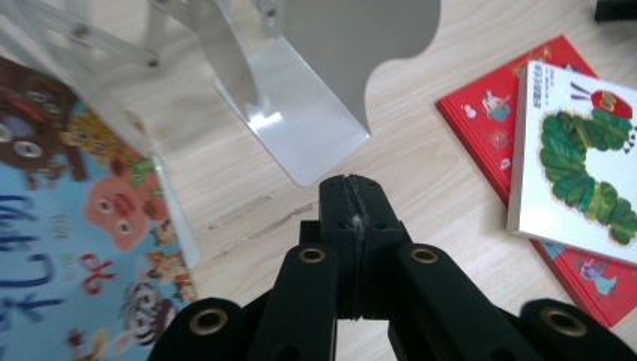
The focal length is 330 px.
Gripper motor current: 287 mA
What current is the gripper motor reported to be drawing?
The gripper motor is reported to be drawing 287 mA.
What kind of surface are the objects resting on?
They are resting on a light-coloured surface with a wood-grain look.
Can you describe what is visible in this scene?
A black gripper points down over a pale wooden surface with children's picture books on either side. On the right, a white book with a green caterpillar lies on top of a red book, and on the left is a blue book with cartoon animals. A pale grey metal rack stands near the top.
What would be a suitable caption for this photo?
A black robotic gripper hovers among children's picture books and a metal rack.
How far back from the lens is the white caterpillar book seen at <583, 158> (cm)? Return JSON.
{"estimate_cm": 29.8}
